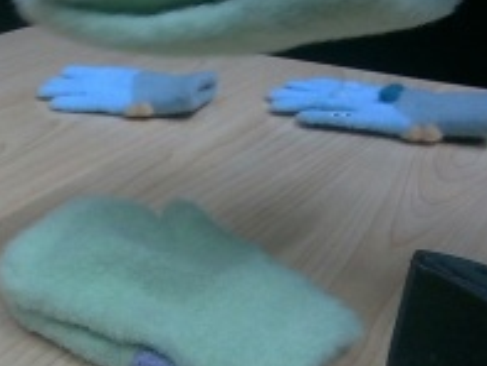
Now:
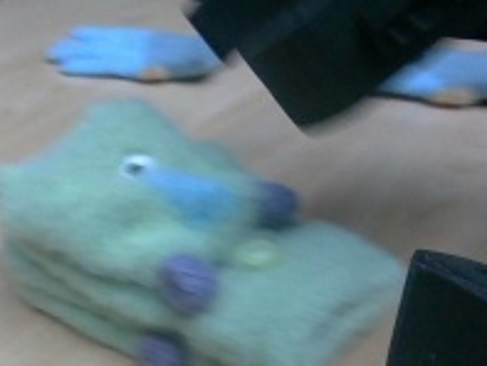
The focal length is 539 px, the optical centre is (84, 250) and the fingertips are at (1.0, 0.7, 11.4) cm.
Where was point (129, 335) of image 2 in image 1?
[125, 358]
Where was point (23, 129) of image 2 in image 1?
[16, 162]
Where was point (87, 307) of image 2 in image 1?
[83, 331]
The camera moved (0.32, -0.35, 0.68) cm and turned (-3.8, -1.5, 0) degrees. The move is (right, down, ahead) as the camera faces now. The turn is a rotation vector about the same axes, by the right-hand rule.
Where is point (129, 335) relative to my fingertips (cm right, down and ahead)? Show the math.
Same point in image 1: (125, 358)
Lens distortion: small, but the shift is too small to rely on once the turn is undone
Estimated depth: about 16.4 cm
Right of the camera = (x - centre x) * depth / focal length = (129 - 84) * 16.4 / 539 = 1.4 cm
Down from the camera = (y - centre y) * depth / focal length = (335 - 250) * 16.4 / 539 = 2.6 cm
From the fingertips = (right, down, depth) - fingertips = (1.4, 2.6, 16.4) - (1.0, 0.7, 11.4) = (0.4, 1.9, 5.0) cm
Between the fingers? no
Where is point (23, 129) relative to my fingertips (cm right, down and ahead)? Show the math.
Same point in image 1: (16, 162)
Lens distortion: small
With the camera's turn undone = (16, 162) rotated by (3.8, 1.5, 0) degrees = (29, 125)
Shift in x = 29 - 23 = 6 px, too small to triangulate
Estimated depth: about 30.7 cm
Right of the camera = (x - centre x) * depth / focal length = (23 - 84) * 30.7 / 539 = -3.5 cm
Down from the camera = (y - centre y) * depth / focal length = (129 - 250) * 30.7 / 539 = -6.9 cm
From the fingertips = (right, down, depth) - fingertips = (-3.5, -6.9, 30.7) - (1.0, 0.7, 11.4) = (-4.5, -7.6, 19.3) cm
Between the fingers? no
